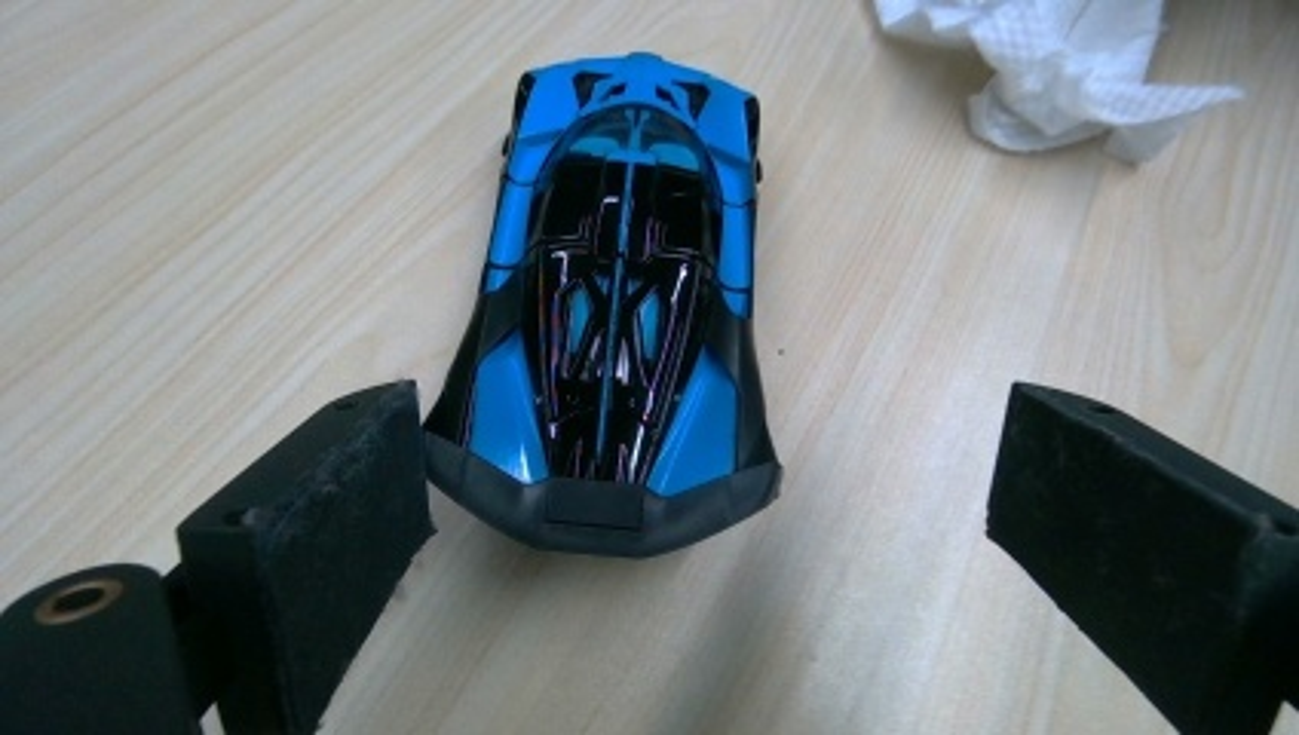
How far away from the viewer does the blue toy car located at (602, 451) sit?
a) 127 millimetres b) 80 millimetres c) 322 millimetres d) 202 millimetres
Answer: a) 127 millimetres
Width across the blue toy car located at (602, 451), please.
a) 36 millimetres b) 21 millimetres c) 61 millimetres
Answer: c) 61 millimetres
